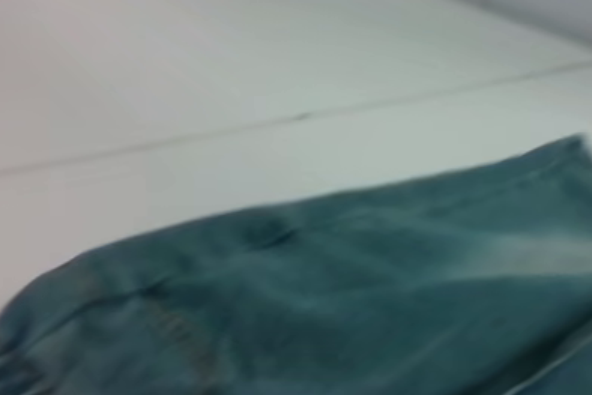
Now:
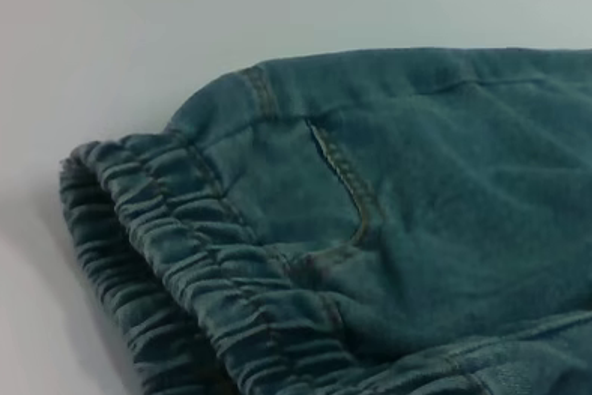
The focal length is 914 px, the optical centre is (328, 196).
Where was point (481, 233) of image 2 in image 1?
[322, 370]
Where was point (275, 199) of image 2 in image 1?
[111, 381]
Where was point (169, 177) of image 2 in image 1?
out of view
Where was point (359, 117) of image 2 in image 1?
[192, 284]
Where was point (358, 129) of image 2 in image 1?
[192, 296]
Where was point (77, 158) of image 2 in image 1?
out of view
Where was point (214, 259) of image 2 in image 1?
out of view
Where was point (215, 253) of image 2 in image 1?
out of view
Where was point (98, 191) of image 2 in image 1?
out of view
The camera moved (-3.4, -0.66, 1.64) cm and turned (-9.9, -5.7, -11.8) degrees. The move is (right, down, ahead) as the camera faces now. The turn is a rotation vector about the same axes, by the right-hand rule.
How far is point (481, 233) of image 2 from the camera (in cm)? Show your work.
Match in image 1: (322, 370)
Lens distortion: small
Corrected for the turn = (322, 370) rotated by (9.9, 5.7, 11.8) degrees = (393, 216)
Parallax in x = 393 - 481 = -88 px
Pixels from centre = 393 - 328 = 65 px
Depth = (focal length * move right - pixels from centre * move ahead) / parallax = (914 * (-3.4) - 65 * 1.64) / (-88) = (-3107.6 - 106.6) / (-88) = -3214.2 / (-88) = 36.5 cm
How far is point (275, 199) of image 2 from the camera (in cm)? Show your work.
Match in image 1: (111, 381)
Lens distortion: small
Corrected for the turn = (111, 381) rotated by (9.9, 5.7, 11.8) degrees = (191, 182)
Parallax in x = 191 - 275 = -84 px
Pixels from centre = 191 - 328 = -137 px
Depth = (focal length * move right - pixels from centre * move ahead) / parallax = (914 * (-3.4) - (-137) * 1.64) / (-84) = (-3107.6 - (-224.68)) / (-84) = -2882.92 / (-84) = 34.3 cm
